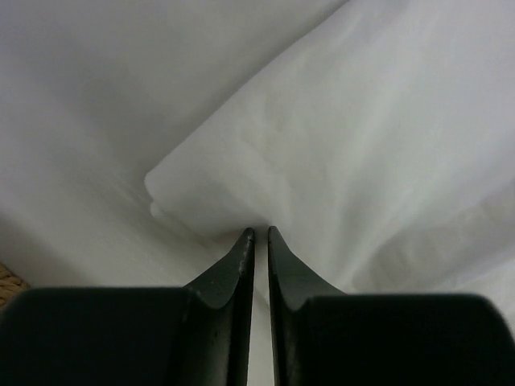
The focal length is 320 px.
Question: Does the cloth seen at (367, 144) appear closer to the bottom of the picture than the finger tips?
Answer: No.

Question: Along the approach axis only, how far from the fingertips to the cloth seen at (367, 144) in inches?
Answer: About 1.0 inches.

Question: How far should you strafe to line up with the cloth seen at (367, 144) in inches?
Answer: 1.9 inches right.

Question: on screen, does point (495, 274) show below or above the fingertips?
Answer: Below.

